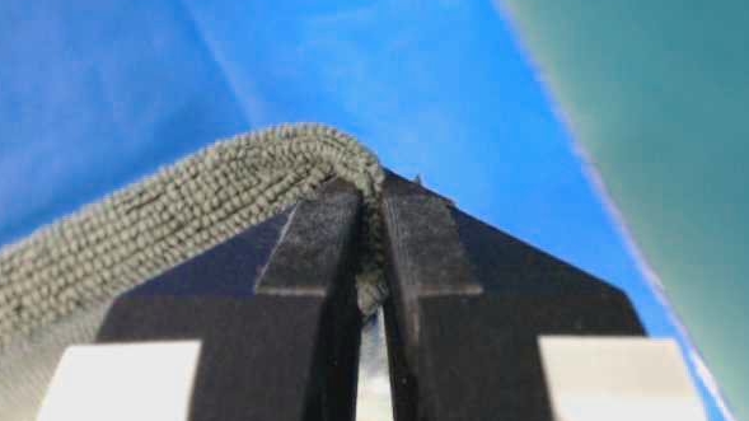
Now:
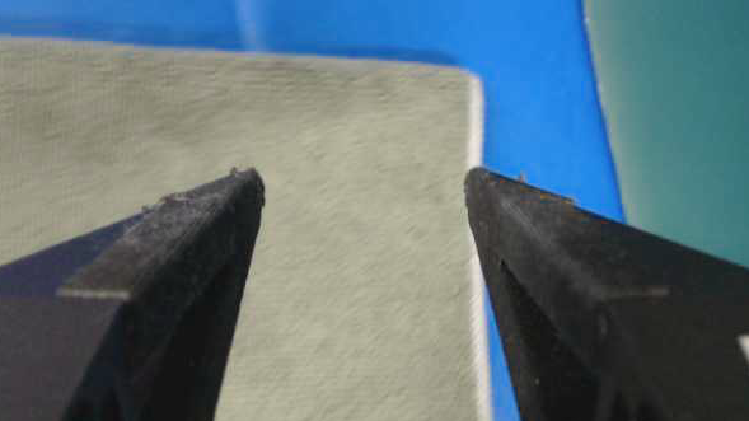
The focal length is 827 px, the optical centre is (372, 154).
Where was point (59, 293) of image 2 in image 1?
on the gripper
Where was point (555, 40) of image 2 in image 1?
out of view
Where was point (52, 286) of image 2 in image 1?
on the gripper
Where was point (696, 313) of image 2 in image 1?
on the gripper
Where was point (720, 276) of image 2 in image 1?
on the gripper
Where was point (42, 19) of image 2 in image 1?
out of view
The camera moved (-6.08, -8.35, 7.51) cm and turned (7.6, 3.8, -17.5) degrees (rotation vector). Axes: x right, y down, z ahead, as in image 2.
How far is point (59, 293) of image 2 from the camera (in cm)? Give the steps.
In image 1: it moves with the camera, so can't triangulate
Estimated depth: about 8.6 cm
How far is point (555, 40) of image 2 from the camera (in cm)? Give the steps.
In image 1: out of view, so can't triangulate
Estimated depth: about 32.8 cm
